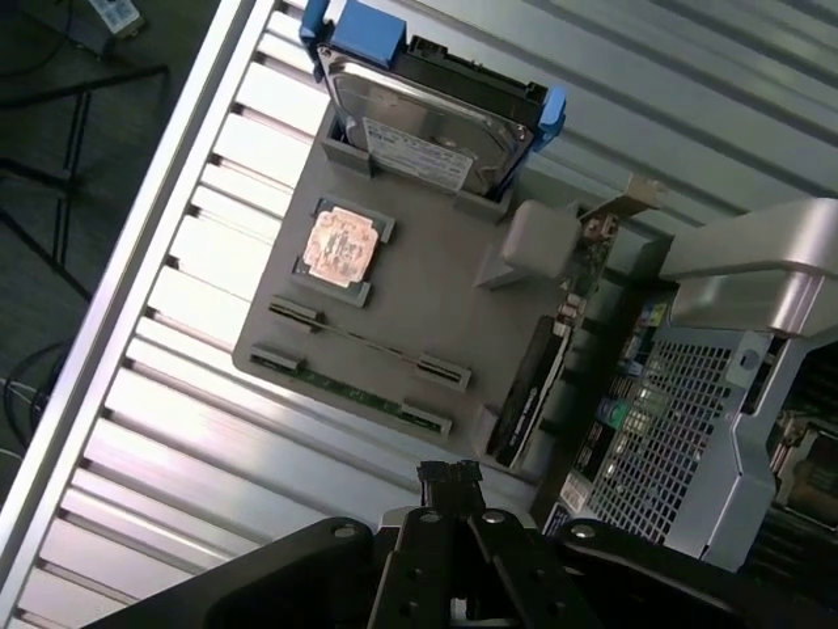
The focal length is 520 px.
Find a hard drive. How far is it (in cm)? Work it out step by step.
Pixel: (437, 118)
Edge pixels: (315, 61), (528, 153)
Size in the image = sqrt((528 - 315)^2 + (153 - 61)^2) = 232 px
True size ≈ 10.6 cm
Distance = focal length * true size / size in the image = 520 * 10.6 / 232 = 23.8 cm
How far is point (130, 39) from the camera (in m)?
1.168
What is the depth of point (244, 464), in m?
0.373
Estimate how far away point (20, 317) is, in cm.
118.9
